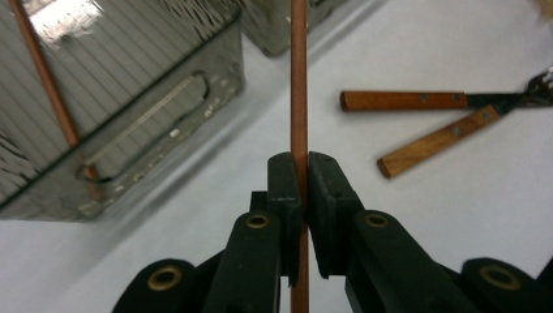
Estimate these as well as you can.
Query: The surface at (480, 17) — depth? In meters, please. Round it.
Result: Roughly 0.25 m.
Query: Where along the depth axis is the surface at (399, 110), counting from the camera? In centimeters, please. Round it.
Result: Roughly 21 cm.
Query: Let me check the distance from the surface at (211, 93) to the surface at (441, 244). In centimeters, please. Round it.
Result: Roughly 19 cm.
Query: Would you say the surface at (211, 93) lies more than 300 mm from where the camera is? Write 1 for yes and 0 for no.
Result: 0
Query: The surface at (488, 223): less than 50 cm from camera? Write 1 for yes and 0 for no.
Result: 1
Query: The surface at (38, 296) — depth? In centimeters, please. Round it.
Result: Roughly 17 cm.
